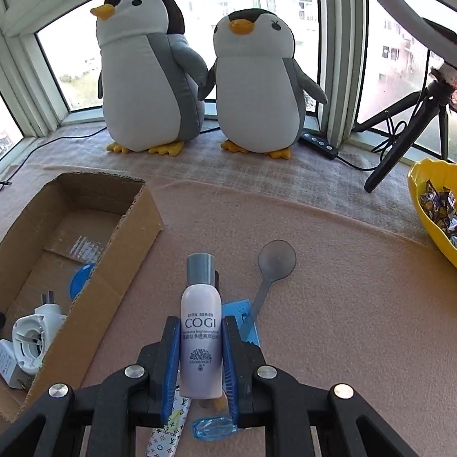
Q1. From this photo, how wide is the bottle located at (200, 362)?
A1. 1.8 centimeters

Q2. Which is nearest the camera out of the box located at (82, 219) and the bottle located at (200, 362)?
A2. the bottle

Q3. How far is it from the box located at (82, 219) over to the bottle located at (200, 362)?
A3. 28.1 centimeters

